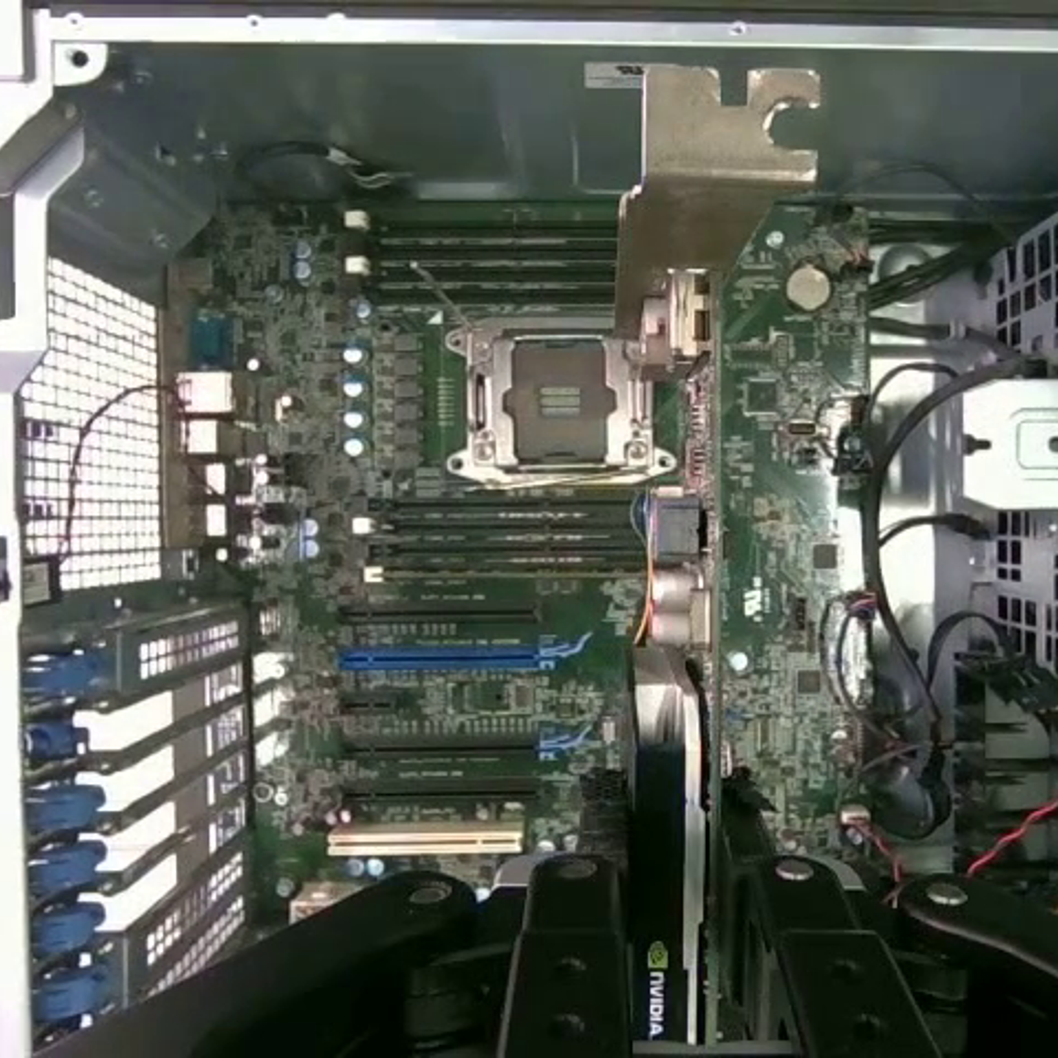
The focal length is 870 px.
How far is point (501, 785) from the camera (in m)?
0.397
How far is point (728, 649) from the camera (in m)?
0.401
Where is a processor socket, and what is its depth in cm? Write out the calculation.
Pixel: (556, 395)
Edges: (468, 403), (651, 403)
Apparent span = 651 - 468 = 183 px
Physical span ≈ 8.2 cm
Distance from the camera = focal length * physical span / apparent span = 870 * 8.2 / 183 = 39.0 cm
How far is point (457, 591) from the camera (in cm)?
39.5
